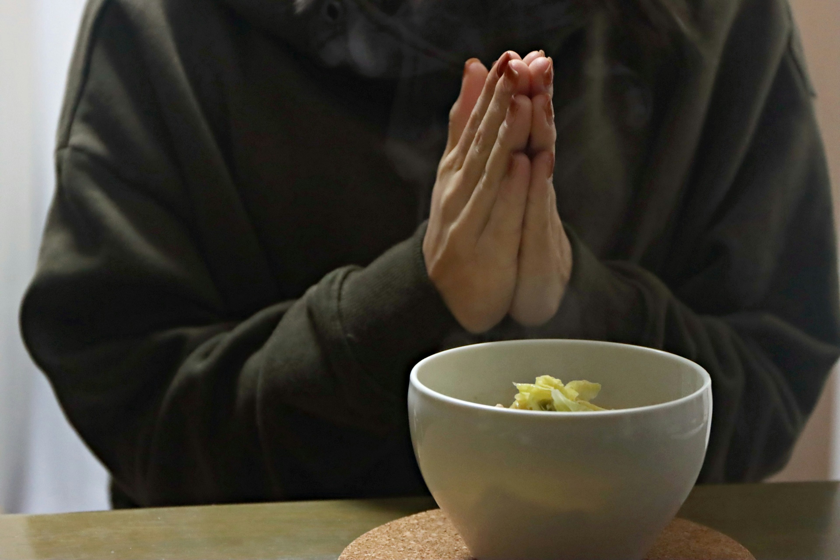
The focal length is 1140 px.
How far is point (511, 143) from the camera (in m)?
0.68
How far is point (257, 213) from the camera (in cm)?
79.6
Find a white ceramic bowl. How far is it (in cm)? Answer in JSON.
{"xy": [559, 451], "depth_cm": 54.0}
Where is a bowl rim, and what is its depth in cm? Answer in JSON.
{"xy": [555, 414], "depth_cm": 54.1}
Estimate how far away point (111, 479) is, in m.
0.81
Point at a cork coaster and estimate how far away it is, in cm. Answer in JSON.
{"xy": [453, 546], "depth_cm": 62.8}
